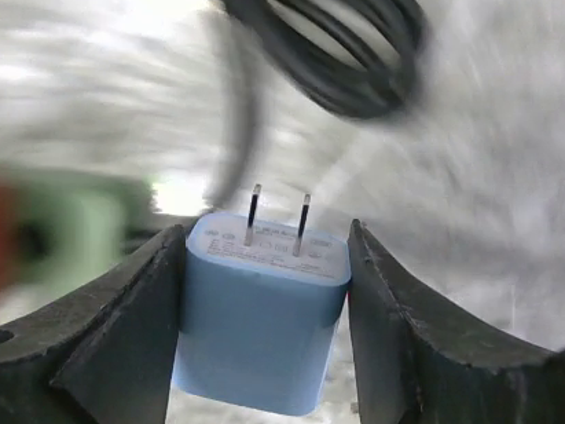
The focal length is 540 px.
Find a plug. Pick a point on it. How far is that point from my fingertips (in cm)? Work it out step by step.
Where the fingertips would meet: pixel (264, 238), depth ≈ 14.9 cm
Plug: pixel (266, 284), depth ≈ 12.9 cm
Forward = object depth - fingertip depth = 12.9 - 14.9 = -2.0 cm
Right of the fingertips ≈ 0.1 cm
Down from the fingertips ≈ 0.8 cm
Straight-line distance = sqrt(forward^2 + right^2 + down^2) = sqrt((-2.0)^2 + 0.1^2 + 0.8^2) = 2.2 cm
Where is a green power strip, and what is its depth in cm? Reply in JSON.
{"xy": [76, 219], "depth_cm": 21.0}
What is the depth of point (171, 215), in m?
0.235
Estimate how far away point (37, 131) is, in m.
0.237
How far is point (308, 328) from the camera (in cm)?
13.2
